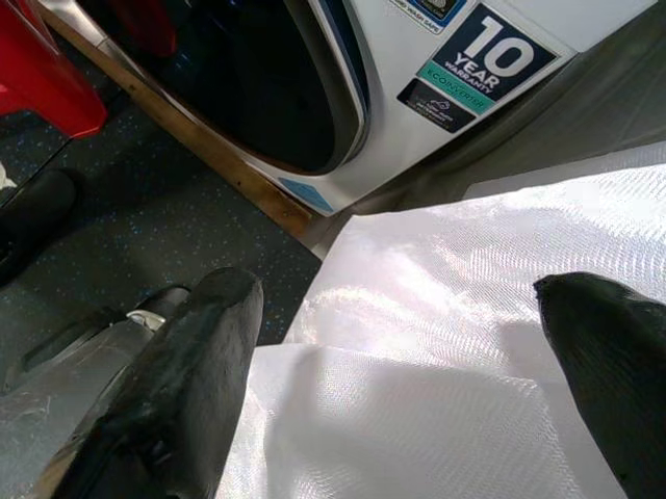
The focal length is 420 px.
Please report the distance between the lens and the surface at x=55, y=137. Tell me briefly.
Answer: The distance between the lens and the surface at x=55, y=137 is 63.3 cm.
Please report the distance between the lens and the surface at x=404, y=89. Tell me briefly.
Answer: The distance between the lens and the surface at x=404, y=89 is 28.3 cm.
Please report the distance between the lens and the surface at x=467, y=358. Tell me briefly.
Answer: The distance between the lens and the surface at x=467, y=358 is 15.0 cm.
